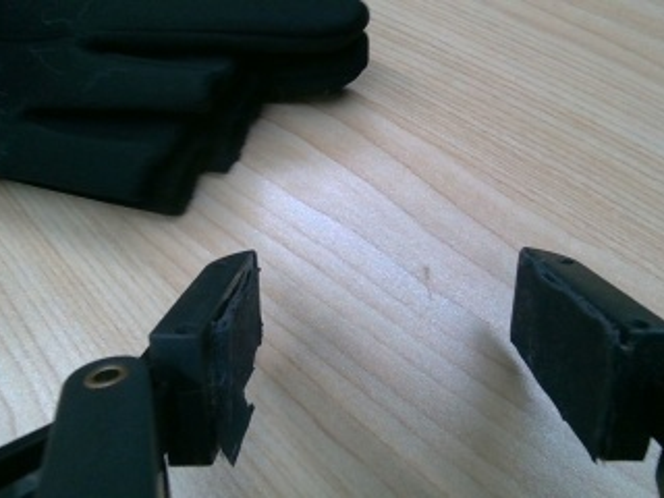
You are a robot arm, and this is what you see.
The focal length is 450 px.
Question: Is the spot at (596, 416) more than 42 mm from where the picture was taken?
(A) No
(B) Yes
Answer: B

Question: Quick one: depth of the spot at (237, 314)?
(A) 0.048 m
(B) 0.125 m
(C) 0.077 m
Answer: C

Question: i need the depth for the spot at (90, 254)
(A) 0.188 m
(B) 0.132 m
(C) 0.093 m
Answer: B

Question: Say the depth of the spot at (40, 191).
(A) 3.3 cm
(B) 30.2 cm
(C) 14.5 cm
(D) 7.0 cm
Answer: C

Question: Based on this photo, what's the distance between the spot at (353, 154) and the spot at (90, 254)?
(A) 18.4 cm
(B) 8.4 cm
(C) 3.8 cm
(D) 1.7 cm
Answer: B

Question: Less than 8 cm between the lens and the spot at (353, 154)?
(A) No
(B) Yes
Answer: A

